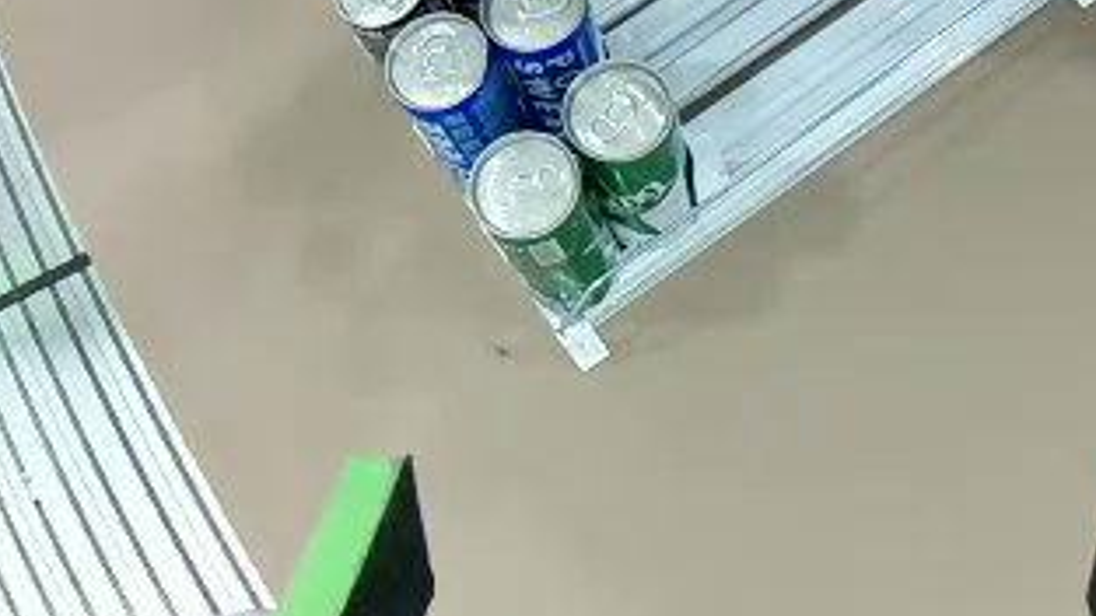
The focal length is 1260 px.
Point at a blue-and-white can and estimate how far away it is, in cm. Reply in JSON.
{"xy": [537, 15], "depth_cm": 59.4}
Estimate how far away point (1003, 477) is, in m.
0.633
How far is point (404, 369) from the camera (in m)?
0.675
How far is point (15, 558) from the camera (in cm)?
77.1
